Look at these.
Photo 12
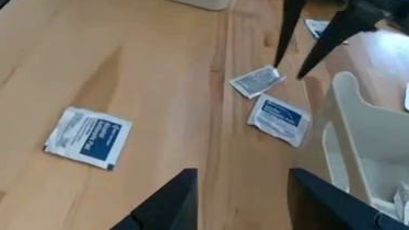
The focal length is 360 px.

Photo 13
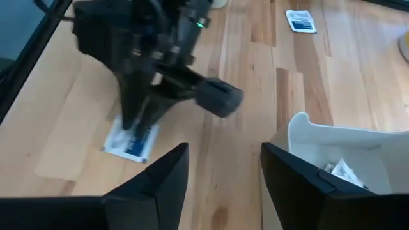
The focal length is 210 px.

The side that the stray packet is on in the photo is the right.
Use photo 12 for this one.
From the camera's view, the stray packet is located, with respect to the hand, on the left.
